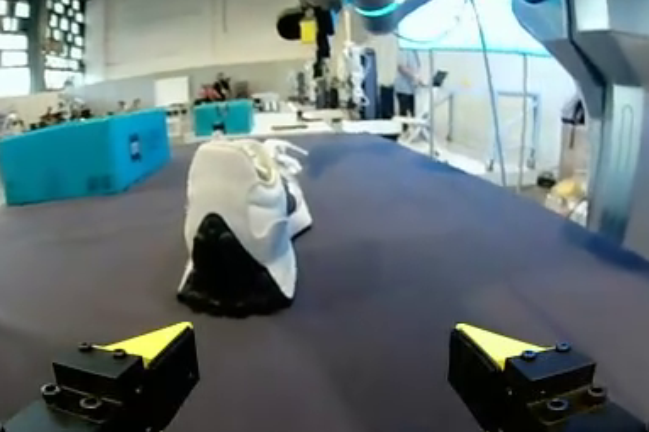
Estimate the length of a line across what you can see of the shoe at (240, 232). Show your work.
Physical size ≈ 12.6 cm
Endpoints: (234, 316), (248, 142)
Apparent size = √((248 − 234)² + (316 − 142)²) = 175 px
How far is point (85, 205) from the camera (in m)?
0.511
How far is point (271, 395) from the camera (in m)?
0.172
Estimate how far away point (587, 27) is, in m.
0.444
